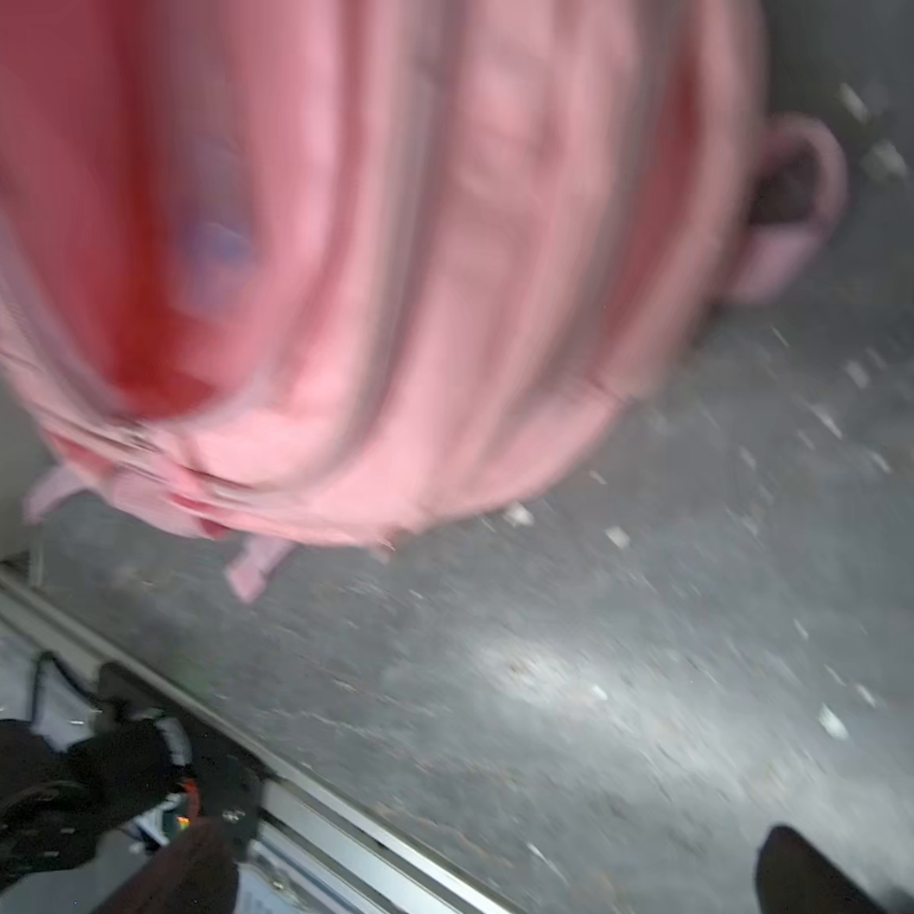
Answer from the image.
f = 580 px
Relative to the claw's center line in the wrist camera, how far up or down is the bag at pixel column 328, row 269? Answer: 2.8 inches up
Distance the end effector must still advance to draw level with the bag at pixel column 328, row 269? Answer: 5.4 inches
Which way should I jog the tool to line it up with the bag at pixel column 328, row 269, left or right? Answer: left
